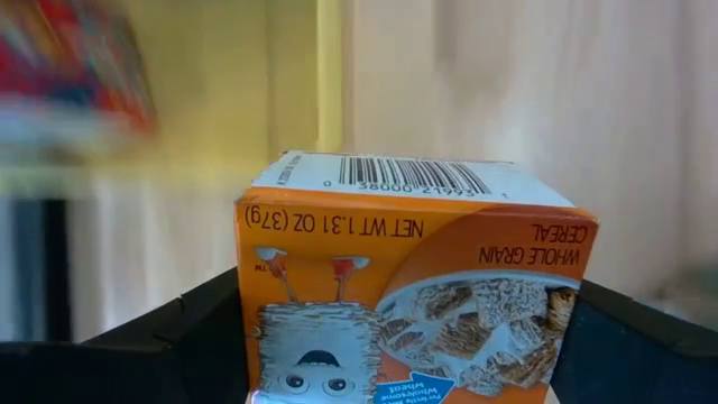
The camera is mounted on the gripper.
what is distance of the small orange cereal box at (415, 279) to the camera
[cm]
7.2
what is distance of the spot at pixel (517, 249) to the camera
[cm]
7.0
what is distance of the spot at pixel (697, 181) to the camera
[cm]
17.6
what is distance of the spot at pixel (288, 42) to the camera
[cm]
20.2
what is distance of the spot at pixel (664, 377) to the camera
[cm]
5.8
what is distance of the spot at pixel (26, 193) to the camera
[cm]
22.0
please estimate depth for the spot at pixel (480, 317)
[cm]
7.5
